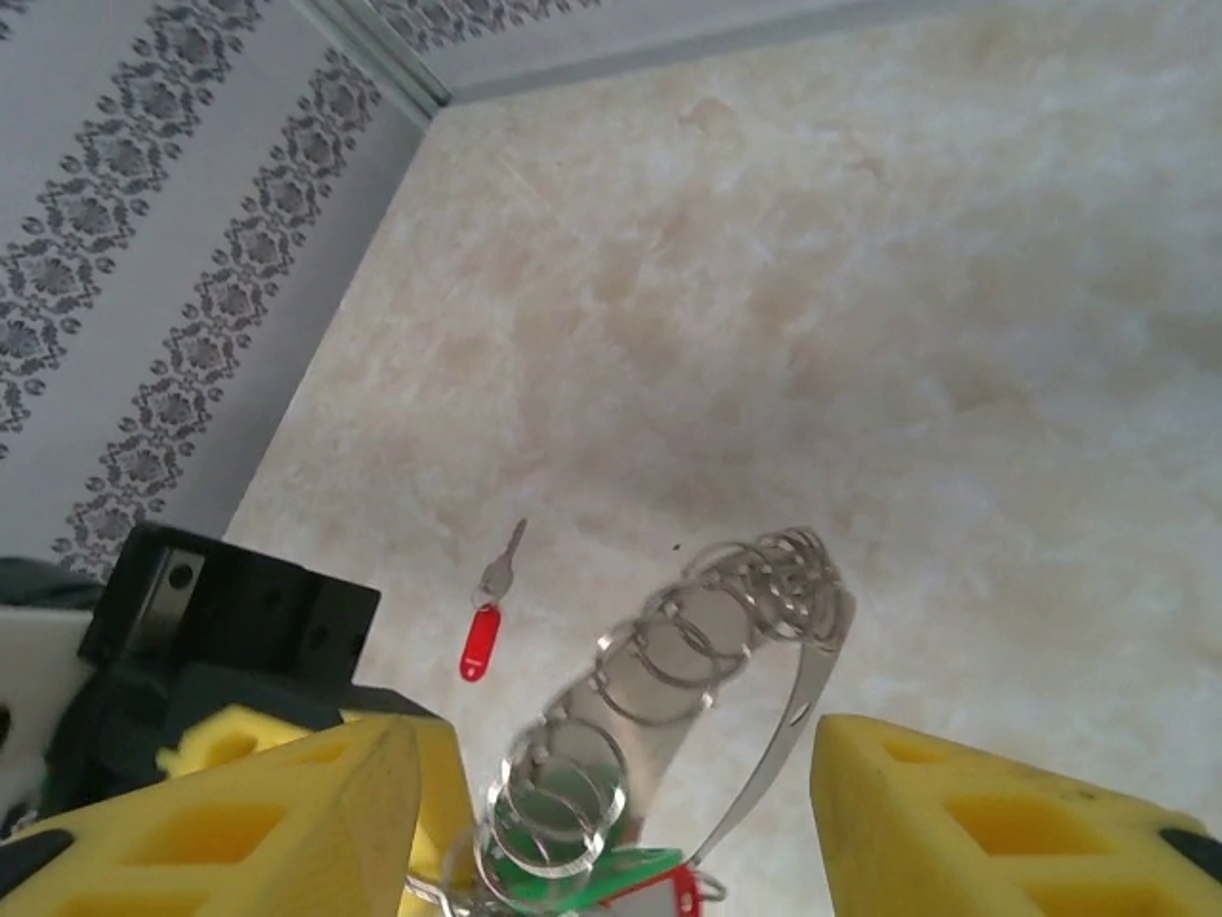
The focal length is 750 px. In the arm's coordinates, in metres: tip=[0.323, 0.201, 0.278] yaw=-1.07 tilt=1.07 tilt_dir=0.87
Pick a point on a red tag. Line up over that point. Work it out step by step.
Red tag: pixel (482, 639)
Going straight down, the gripper lands at: (995, 837)
Error right in the image ≈ -0.269 m
Error up in the image ≈ 0.122 m
Image right, in the arm's axes = (cos(yaw), sin(yaw)) = (cos(-1.07), sin(-1.07)) = (0.480, -0.877)
Image up, in the arm's axes = (-sin(yaw), cos(yaw)) = (0.877, 0.480)
Move = error right * image right + error up * image up = -0.269 * (0.480, -0.877) + 0.122 * (0.877, 0.480) = (-0.022, 0.294) m
Goal = tip + move = (0.323, 0.201) + (-0.022, 0.294) = (0.301, 0.495) m
Length of the move = sqrt((-0.022)^2 + 0.294^2) = 0.295 m
Already lined up (within 0.02 m)? 0.295 >= 0.02, so no
